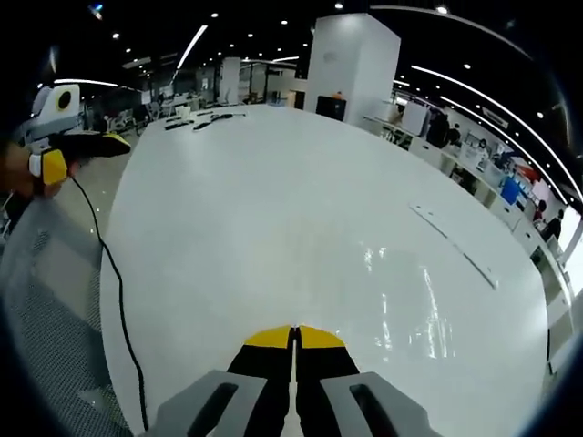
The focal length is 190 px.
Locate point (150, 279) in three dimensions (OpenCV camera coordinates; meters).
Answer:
(-0.170, 0.054, 0.180)

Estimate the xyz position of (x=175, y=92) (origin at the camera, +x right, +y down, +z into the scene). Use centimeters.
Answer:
(-358.0, -435.5, 381.3)

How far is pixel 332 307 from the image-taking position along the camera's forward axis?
7.52 inches

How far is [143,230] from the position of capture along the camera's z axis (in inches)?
9.17

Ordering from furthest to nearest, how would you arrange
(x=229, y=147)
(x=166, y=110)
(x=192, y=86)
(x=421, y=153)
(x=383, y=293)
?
(x=192, y=86), (x=166, y=110), (x=421, y=153), (x=229, y=147), (x=383, y=293)

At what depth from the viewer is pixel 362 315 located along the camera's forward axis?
0.609 ft

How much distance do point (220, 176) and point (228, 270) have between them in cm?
23.8

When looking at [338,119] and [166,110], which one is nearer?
[338,119]

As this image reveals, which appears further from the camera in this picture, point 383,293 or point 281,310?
point 383,293

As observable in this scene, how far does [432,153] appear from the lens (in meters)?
1.600

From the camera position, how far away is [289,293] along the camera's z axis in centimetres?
19.8

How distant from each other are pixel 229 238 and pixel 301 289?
115 mm

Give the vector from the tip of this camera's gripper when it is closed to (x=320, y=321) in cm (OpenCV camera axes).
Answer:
(1.6, 3.2, 5.0)

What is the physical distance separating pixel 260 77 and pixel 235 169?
6.393 m

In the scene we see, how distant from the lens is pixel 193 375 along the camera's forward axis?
4.71 inches

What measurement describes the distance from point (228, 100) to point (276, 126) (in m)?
5.600

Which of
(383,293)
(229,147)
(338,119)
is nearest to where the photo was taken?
(383,293)

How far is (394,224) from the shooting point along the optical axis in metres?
0.313

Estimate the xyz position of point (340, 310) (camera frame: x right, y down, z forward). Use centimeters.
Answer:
(5.0, 8.1, 18.8)

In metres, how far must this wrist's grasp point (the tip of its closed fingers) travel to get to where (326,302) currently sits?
0.073

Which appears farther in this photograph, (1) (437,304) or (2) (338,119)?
(2) (338,119)

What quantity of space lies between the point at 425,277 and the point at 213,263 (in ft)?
0.959

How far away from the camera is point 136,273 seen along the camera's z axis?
0.181 meters

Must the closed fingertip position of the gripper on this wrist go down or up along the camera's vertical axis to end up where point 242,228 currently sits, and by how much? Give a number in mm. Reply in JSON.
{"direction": "up", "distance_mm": 65}

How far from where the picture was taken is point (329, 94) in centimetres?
224.1

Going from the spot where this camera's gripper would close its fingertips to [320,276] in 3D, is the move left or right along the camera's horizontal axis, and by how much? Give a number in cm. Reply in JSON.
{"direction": "right", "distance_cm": 2.1}

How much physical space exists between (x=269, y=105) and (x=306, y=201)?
1.607m
